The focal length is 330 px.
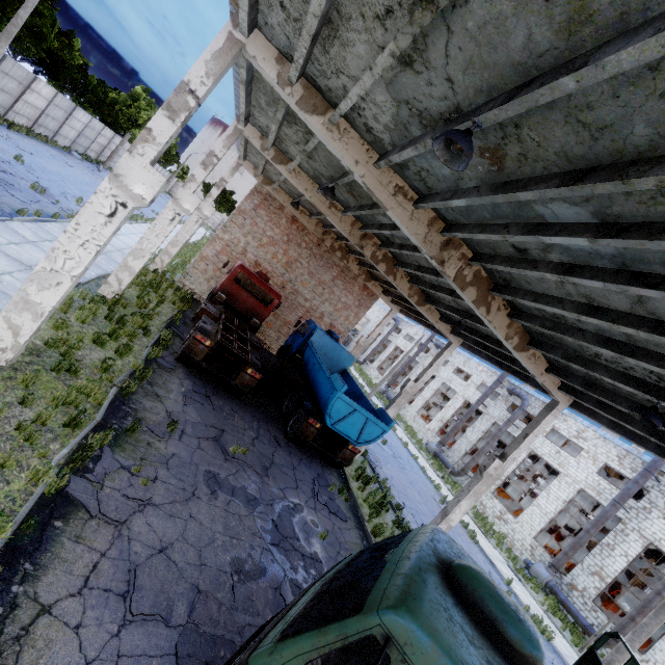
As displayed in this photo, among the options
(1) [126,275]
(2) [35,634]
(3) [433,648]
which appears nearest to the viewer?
(3) [433,648]

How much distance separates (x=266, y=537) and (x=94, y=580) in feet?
12.6

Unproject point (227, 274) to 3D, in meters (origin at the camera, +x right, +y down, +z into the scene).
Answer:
(-5.43, -2.97, 17.12)

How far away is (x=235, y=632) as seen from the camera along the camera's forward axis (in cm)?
550

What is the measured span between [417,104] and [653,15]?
297cm

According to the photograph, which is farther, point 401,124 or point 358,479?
point 358,479

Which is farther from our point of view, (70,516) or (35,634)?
(70,516)

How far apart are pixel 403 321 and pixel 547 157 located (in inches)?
2074

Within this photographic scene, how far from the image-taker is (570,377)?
9.50 metres

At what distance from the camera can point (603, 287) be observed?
5387 mm

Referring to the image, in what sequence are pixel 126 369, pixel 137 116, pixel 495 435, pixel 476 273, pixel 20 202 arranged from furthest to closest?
pixel 137 116, pixel 495 435, pixel 20 202, pixel 126 369, pixel 476 273

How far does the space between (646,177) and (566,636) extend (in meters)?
24.6

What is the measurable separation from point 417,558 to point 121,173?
301 inches

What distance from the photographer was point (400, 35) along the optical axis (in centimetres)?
367

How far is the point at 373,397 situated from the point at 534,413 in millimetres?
16234

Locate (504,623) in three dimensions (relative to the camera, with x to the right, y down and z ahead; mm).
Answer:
(1658, 2809, 3205)

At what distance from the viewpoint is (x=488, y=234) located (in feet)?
21.1

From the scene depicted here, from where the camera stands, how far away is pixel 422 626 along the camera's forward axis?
8.70 feet

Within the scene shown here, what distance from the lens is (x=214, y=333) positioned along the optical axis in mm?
12461

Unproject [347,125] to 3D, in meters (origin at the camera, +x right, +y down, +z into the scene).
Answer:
(0.31, -4.25, 6.82)

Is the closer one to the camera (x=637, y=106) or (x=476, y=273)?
(x=637, y=106)

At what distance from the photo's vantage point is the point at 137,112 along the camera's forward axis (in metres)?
42.1

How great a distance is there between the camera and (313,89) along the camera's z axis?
6480mm
